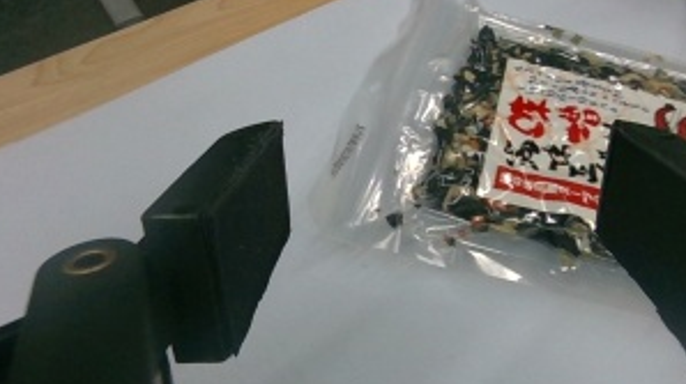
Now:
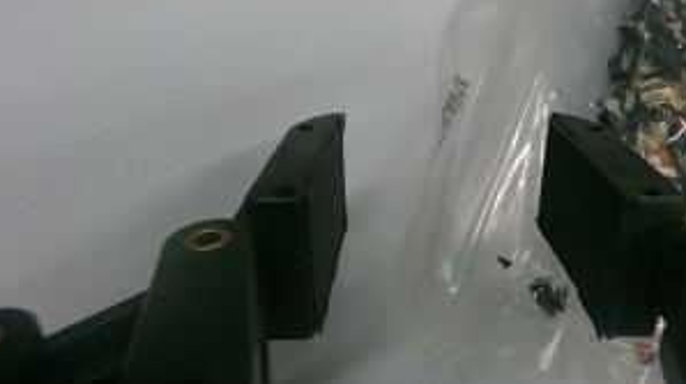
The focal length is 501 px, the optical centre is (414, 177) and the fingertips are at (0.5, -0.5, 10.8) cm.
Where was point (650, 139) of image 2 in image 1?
[463, 135]
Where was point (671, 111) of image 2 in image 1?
[478, 118]
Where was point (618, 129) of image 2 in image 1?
[443, 134]
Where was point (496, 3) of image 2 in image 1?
[382, 80]
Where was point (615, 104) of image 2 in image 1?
[443, 122]
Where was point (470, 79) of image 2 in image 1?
[364, 126]
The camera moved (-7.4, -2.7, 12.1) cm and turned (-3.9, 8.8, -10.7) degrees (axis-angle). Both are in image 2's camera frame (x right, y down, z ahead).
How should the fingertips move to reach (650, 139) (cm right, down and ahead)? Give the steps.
Match in image 1: (463, 135)
Lens distortion: small
With the camera's turn undone = (463, 135) rotated by (3.9, -8.8, 10.7) degrees = (397, 104)
Shift in x = 397 - 650 = -253 px
Pixels from centre = 397 - 414 = -17 px
Depth = (focal length · move right - pixels from centre · move ahead) / shift = (501 · (-7.4) - (-17) · 12.1) / (-253) = (-3707.4 - (-205.7)) / (-253) = -3501.7 / (-253) = 13.8 cm
Right of the camera = (x - centre x) · depth / focal length = (650 - 414) · 13.8 / 501 = 6.5 cm
Down from the camera = (y - centre y) · depth / focal length = (139 - 177) · 13.8 / 501 = -1.0 cm
From the fingertips = (right, down, depth) - fingertips = (6.5, -1.0, 13.8) - (0.5, -0.5, 10.8) = (6.0, -0.5, 3.0) cm
Between the fingers? no
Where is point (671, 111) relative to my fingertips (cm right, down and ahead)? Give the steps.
Match in image 1: (478, 118)
Lens distortion: small
With the camera's turn undone = (478, 118) rotated by (3.9, -8.8, 10.7) degrees = (414, 90)
Shift in x = 414 - 671 = -257 px
Pixels from centre = 414 - 414 = 0 px
Depth = (focal length · move right - pixels from centre · move ahead) / shift = (501 · (-7.4) - 0 · 12.1) / (-257) = (-3707.4 - 0) / (-257) = -3707.4 / (-257) = 14.4 cm
Right of the camera = (x - centre x) · depth / focal length = (671 - 414) · 14.4 / 501 = 7.4 cm
Down from the camera = (y - centre y) · depth / focal length = (111 - 177) · 14.4 / 501 = -1.9 cm
From the fingertips = (right, down, depth) - fingertips = (7.4, -1.9, 14.4) - (0.5, -0.5, 10.8) = (6.9, -1.4, 3.6) cm
Between the fingers? no
